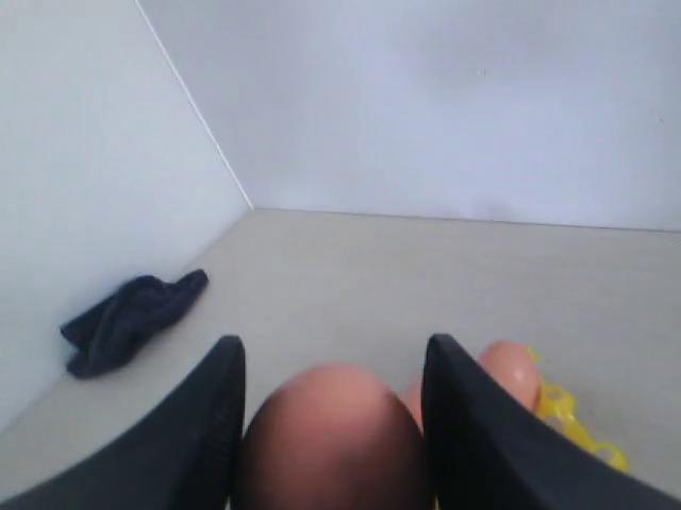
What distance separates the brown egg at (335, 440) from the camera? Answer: It's roughly 8 centimeters from the lens.
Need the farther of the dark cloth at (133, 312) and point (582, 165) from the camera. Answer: The dark cloth at (133, 312) is the farther one.
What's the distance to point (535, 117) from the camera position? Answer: Maybe 49 centimeters.
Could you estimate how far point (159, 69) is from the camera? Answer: The depth is 77 centimeters.
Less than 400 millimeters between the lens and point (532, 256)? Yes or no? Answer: No.
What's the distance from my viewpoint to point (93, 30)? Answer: About 69 centimeters.
